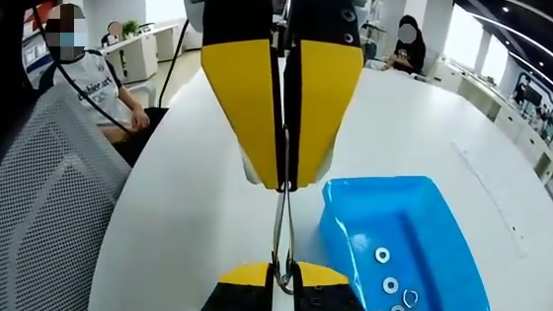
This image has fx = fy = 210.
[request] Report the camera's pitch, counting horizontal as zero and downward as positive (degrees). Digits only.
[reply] 40
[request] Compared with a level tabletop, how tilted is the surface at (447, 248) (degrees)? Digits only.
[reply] 84
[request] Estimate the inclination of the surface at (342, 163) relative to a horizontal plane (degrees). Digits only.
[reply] 0
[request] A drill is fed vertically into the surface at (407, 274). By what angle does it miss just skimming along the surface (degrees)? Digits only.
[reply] 89
